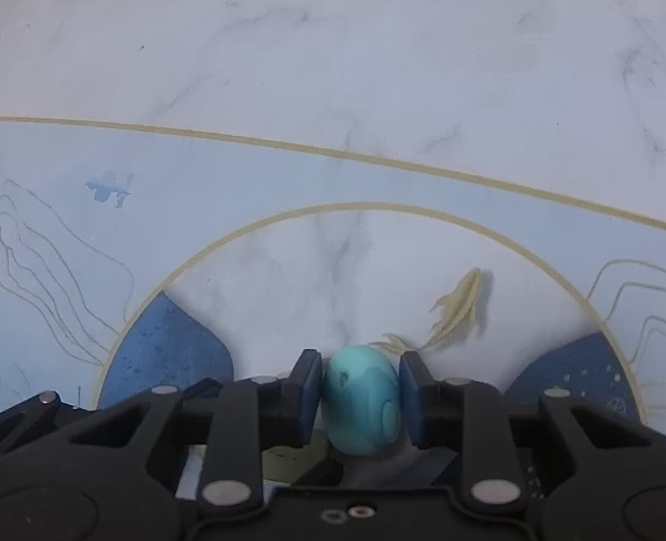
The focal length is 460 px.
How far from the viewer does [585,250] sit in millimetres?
171

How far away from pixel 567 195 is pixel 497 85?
2.64 inches

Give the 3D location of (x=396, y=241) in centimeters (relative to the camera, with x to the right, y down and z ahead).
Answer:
(2.6, -1.2, 19.0)

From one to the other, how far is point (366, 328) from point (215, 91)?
15.7 centimetres

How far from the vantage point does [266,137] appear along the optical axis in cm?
21.9

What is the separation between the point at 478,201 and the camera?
18.7 centimetres

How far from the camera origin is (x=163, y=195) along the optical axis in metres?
0.222

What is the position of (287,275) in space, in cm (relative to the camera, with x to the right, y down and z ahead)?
(-2.0, 0.2, 19.5)

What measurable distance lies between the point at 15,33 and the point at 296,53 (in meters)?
0.349

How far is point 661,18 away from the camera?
0.645 feet

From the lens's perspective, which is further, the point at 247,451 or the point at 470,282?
the point at 470,282

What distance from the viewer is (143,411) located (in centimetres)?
8.6

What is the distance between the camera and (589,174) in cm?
18.0

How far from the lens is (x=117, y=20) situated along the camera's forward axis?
288mm

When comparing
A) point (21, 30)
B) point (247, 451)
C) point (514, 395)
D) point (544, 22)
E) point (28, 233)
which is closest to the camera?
point (247, 451)

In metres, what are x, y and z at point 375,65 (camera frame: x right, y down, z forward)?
(0.021, -0.107, 0.220)

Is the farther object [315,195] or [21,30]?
[21,30]

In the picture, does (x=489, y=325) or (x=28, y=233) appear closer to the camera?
(x=489, y=325)

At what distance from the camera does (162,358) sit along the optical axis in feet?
0.640

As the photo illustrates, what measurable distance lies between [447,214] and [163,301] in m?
0.134

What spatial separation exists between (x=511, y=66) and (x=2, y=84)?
0.412 meters

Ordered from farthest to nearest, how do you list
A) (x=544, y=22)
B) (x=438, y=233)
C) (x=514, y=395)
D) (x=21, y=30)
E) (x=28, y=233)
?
(x=21, y=30) → (x=28, y=233) → (x=544, y=22) → (x=438, y=233) → (x=514, y=395)

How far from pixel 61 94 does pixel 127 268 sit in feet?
0.559
